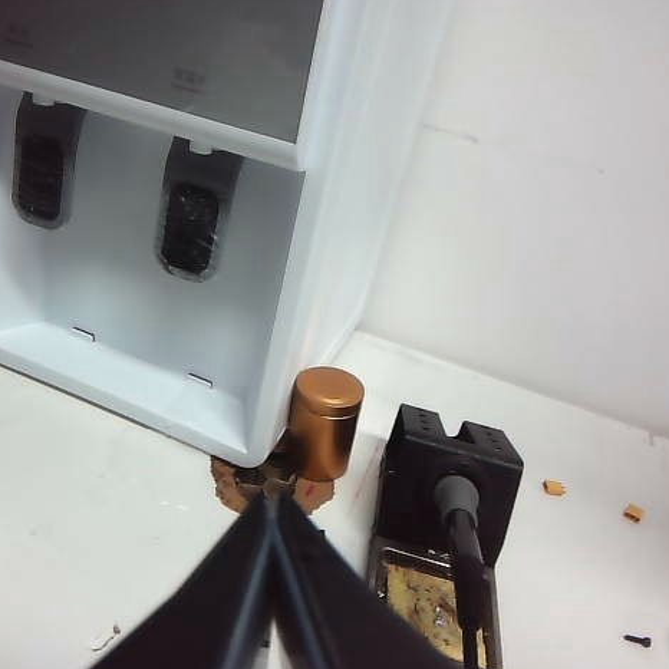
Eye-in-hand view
If the copper cylinder at (323, 422) were turned to face the baffle, would it be facing to the right or left in the photo?
[a] right
[b] left

[b] left

Turn the image a quarter turn anticlockwise: which of the baffle or the copper cylinder at (323, 422) is then nearer the right-hand edge?
[a] the baffle
[b] the copper cylinder

[b] the copper cylinder

If the arm adds an item to the right end of the row formed by the baffle and the copper cylinder at (323, 422), which one does it go next to, the copper cylinder at (323, 422) or the baffle?
[a] the baffle
[b] the copper cylinder

[b] the copper cylinder

